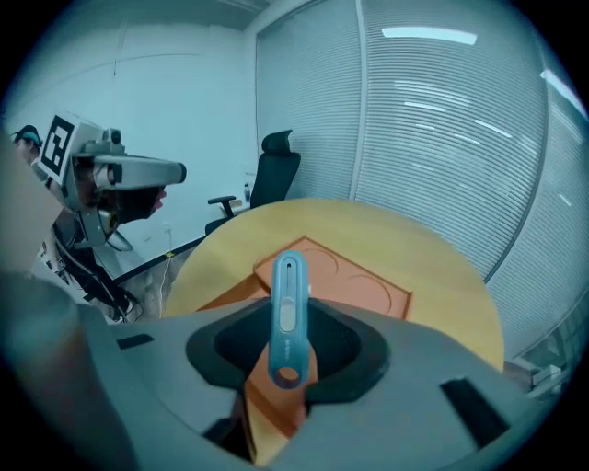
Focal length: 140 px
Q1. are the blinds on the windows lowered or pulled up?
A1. lowered

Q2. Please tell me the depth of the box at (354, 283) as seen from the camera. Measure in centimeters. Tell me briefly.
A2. Looks like 21.4 centimeters.

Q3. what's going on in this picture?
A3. a gripper is holding a slim blue tool over a round yellowish table with an orange-brown tray on it, with an office chair, window blinds and a person holding another device in the background.

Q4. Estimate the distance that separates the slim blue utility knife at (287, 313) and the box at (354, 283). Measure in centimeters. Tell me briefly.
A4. ~15.9 centimeters

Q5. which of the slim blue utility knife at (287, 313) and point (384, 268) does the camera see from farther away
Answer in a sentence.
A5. Point (384, 268) is further.

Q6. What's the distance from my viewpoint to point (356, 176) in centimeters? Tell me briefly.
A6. Approximately 82.7 centimeters.

